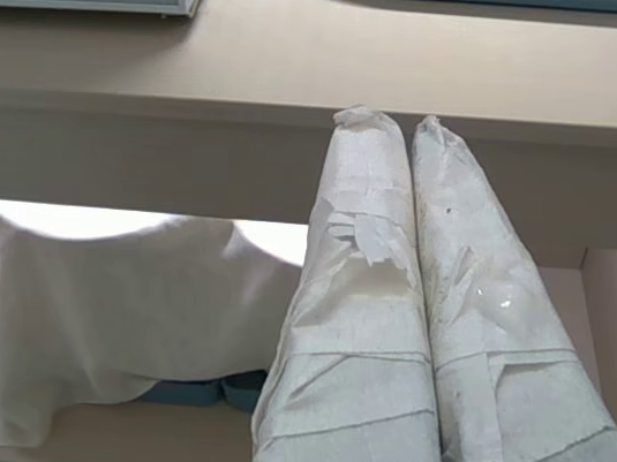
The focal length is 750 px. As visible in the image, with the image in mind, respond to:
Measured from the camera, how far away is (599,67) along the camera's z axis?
17.62 inches

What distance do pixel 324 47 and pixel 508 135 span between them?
5.12 inches

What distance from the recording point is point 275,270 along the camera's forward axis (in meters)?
0.681

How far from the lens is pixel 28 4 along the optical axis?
0.475 meters

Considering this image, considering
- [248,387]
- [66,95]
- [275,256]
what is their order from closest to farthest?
[66,95] < [275,256] < [248,387]

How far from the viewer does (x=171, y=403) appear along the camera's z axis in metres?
0.857

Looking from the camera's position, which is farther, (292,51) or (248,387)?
(248,387)

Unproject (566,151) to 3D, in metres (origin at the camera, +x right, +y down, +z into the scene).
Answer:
(0.149, -0.046, 0.424)

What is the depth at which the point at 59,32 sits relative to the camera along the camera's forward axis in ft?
1.575

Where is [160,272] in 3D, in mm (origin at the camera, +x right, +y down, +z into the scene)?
(-141, 39, 727)

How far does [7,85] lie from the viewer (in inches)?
17.41

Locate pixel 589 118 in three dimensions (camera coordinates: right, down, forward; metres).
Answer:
(0.159, -0.064, 0.413)

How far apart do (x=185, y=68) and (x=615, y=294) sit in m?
0.594

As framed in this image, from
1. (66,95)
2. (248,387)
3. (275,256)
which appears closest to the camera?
(66,95)

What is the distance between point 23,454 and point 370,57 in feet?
2.018

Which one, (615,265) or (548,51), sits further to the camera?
(615,265)

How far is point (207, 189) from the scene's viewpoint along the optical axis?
1.589ft

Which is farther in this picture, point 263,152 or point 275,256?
point 275,256

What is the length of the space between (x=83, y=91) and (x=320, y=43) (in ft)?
0.482

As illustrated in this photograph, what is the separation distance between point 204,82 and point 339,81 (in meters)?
0.080

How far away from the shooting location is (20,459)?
82.6 cm

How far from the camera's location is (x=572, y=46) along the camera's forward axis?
465 millimetres

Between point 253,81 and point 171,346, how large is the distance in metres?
0.409
